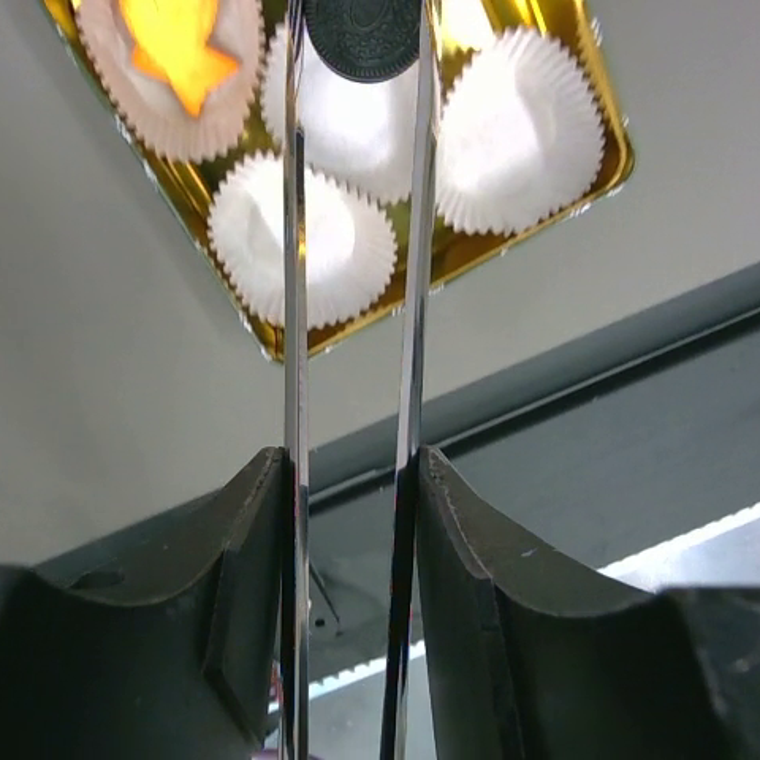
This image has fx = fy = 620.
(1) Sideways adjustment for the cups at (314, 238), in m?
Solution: 0.015 m left or so.
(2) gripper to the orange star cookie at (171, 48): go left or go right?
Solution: Confirmed: left.
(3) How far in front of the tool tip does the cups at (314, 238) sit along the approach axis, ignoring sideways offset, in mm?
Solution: It's 134 mm.
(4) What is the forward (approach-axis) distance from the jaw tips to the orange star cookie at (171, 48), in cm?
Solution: About 17.1 cm, forward only.
